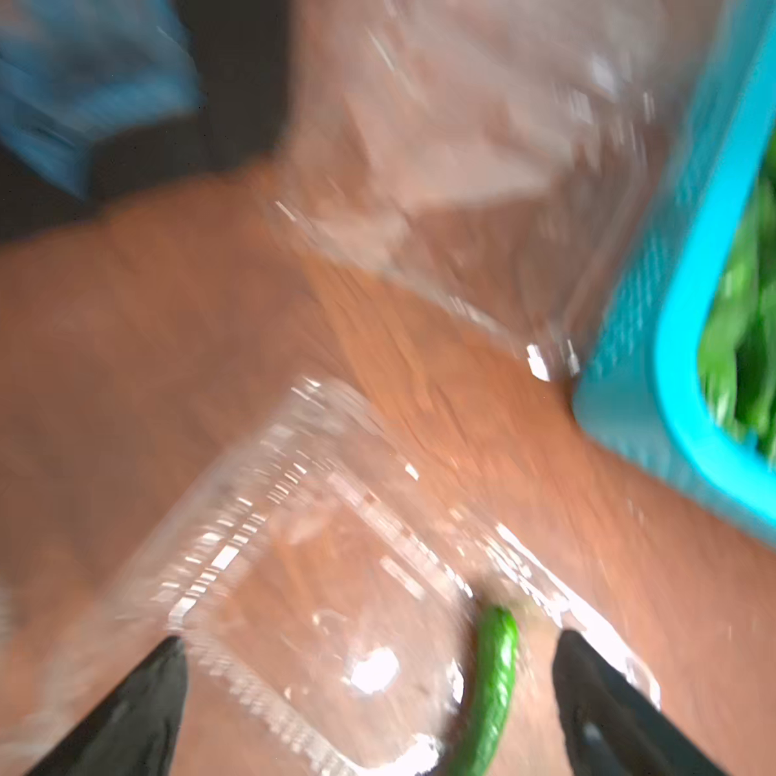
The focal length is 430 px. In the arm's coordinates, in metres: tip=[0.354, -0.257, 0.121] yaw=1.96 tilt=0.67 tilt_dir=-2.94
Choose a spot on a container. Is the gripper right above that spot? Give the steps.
Container: pixel (317, 575)
Going straight down, the gripper lands at: (346, 559)
Error right in the picture ≈ -0.013 m
Error up in the picture ≈ -0.006 m
Picture right, in the arm's axes = (cos(yaw), sin(yaw)) = (cos(1.96), sin(1.96)) = (-0.379, 0.925)
Picture up, in the arm's axes = (-sin(yaw), cos(yaw)) = (-0.925, -0.379)
Move = error right × picture right + error up × picture up = -0.013 × (-0.379, 0.925) + (-0.006) × (-0.925, -0.379) = (0.010, -0.010) m
Target = tip + move = (0.354, -0.257) + (0.010, -0.010) = (0.364, -0.267) m
Distance to move = √(0.010² + (-0.010)²) = 0.014 m
Lined up (within 0.02 m)? 0.014 < 0.02, so yes
